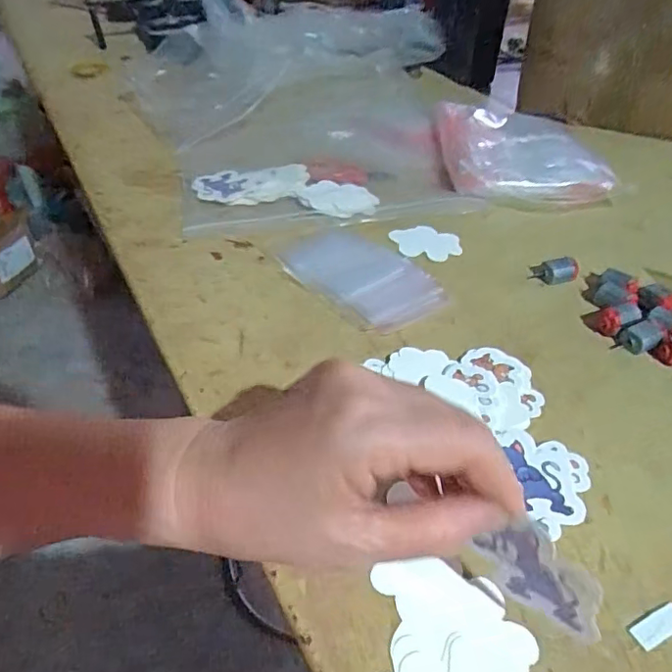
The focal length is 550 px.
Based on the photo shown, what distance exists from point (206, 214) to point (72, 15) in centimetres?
88.5

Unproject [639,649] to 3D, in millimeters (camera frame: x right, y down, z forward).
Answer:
(134, 139, 246)

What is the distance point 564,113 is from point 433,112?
19.8 cm

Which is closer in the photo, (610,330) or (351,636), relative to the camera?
(351,636)

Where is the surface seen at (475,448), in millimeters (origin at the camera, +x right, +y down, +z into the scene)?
(48, 39, 192)

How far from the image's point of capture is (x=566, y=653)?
245mm

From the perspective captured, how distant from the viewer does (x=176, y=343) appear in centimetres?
38.3

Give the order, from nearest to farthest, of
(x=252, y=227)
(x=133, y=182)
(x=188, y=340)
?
(x=188, y=340), (x=252, y=227), (x=133, y=182)

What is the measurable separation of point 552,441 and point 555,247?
9.57 inches

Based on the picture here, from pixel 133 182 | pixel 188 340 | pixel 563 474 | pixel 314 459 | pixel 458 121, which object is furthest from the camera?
pixel 458 121

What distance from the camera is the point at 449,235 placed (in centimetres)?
49.8

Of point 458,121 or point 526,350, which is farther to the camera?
point 458,121

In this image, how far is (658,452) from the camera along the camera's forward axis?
0.32 meters

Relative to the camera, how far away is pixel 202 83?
686mm

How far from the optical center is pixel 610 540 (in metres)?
0.29

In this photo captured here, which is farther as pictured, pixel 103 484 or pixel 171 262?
pixel 171 262

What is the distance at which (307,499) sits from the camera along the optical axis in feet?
0.64

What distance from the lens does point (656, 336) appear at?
1.263 ft

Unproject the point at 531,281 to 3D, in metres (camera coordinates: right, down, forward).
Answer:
(0.161, -0.045, 0.456)

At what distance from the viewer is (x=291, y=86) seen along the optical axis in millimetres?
690

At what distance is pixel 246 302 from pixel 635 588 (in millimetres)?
300

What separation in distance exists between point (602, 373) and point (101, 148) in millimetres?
595

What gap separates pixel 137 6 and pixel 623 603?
3.479 feet
